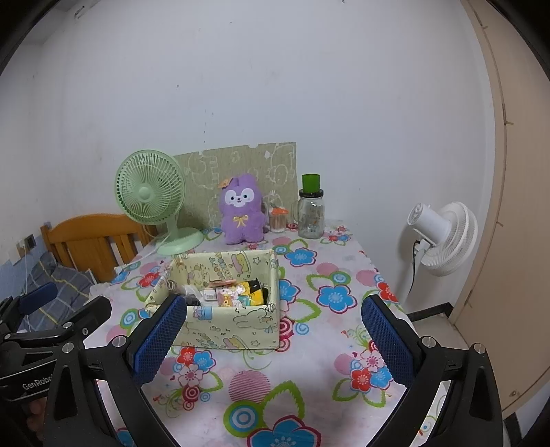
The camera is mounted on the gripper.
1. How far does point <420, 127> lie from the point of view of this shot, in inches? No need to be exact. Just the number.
23
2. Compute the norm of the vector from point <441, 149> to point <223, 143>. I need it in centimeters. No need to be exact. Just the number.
86
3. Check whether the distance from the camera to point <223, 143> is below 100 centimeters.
yes
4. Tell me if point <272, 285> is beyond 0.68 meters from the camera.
no
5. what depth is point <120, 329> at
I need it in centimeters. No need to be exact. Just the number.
32
